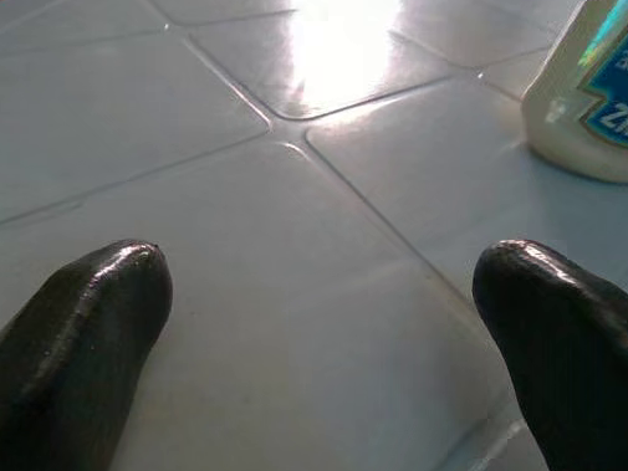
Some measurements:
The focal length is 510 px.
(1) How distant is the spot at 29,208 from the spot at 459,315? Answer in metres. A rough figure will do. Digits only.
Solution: 0.11
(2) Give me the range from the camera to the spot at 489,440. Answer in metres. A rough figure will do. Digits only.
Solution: 0.10
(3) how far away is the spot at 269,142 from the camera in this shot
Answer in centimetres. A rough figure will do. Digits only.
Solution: 17
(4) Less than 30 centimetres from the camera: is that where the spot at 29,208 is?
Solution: Yes
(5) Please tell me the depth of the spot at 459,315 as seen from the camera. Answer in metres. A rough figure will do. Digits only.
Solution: 0.12
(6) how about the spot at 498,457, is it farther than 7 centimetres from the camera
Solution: Yes
